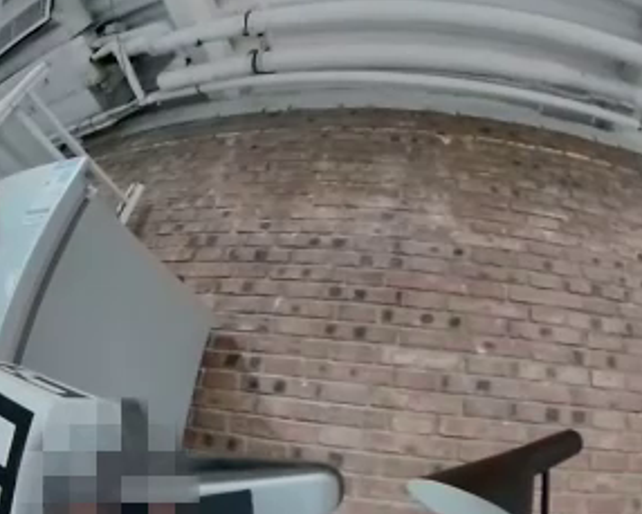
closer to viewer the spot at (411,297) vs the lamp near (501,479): the lamp near (501,479)
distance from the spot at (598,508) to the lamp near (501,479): 65.8 cm
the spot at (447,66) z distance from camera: 124.2 cm
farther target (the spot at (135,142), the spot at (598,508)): the spot at (135,142)
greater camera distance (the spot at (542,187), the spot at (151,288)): the spot at (542,187)
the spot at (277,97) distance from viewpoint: 175.7 cm
